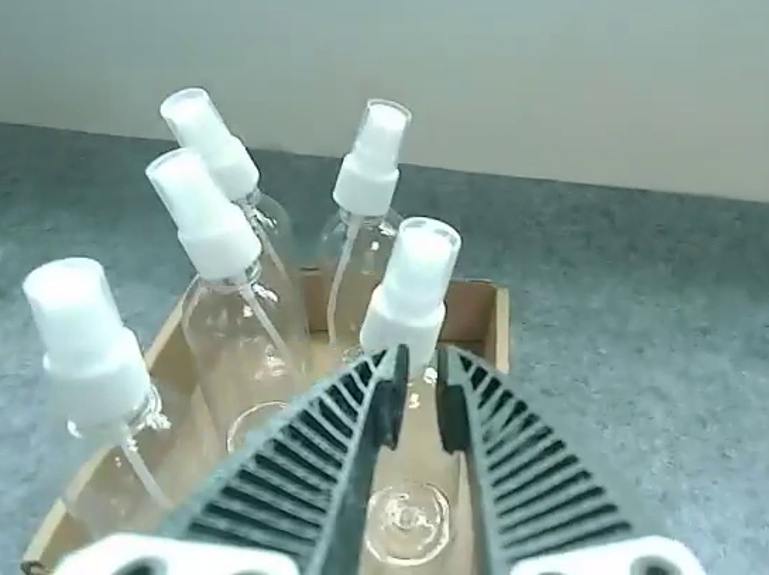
the bottle at x=246, y=338 distance from viewpoint: 232 millimetres
the white spray top fitted at x=96, y=369 longest dimension: 47 millimetres
distant one of the white spray top fitted at x=96, y=369, the box at x=474, y=327: The box
